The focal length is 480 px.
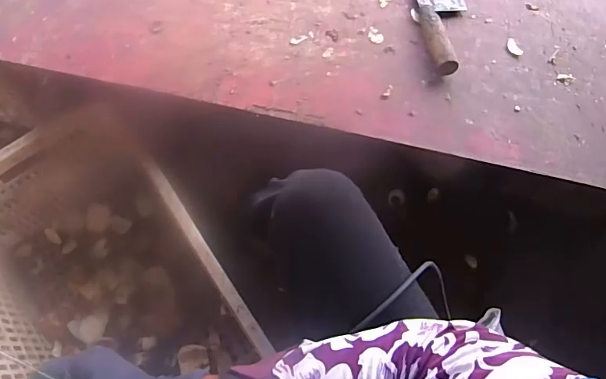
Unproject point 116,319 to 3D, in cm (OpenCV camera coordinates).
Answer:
(-30.6, 23.2, 77.0)

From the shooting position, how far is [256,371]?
0.367m

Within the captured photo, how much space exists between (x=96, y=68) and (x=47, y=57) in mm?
75

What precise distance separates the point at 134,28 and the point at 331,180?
0.344 m

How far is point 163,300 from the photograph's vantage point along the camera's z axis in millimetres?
799

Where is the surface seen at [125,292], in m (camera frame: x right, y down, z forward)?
(-0.299, 0.188, 0.793)

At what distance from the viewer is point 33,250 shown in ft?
2.650

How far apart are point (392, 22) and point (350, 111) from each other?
0.492ft

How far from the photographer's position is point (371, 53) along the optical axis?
59.5 centimetres

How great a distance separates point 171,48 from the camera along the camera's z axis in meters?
0.569

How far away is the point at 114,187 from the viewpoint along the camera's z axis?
84.4cm

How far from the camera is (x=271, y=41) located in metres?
0.584

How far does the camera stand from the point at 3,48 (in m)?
0.545

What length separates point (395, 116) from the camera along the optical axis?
1.862 feet

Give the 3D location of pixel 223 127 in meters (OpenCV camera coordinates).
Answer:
(-0.147, -0.114, 0.880)
